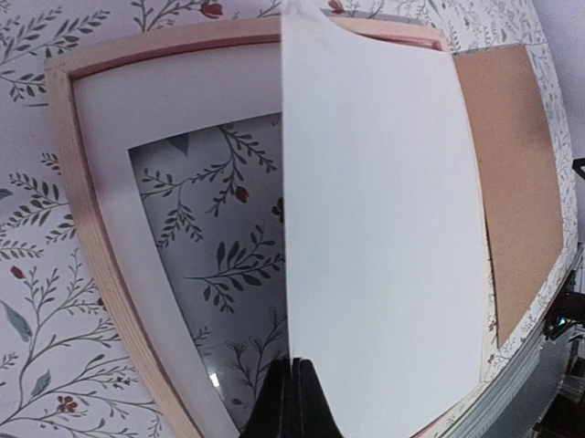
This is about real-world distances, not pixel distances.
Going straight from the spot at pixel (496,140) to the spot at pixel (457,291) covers 20.5cm.
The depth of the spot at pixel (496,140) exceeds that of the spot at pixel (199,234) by 13.5cm.
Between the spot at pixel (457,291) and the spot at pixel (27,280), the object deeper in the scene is the spot at pixel (457,291).
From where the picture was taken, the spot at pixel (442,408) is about 28.5cm away.
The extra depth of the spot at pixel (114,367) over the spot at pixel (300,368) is 8.1cm.
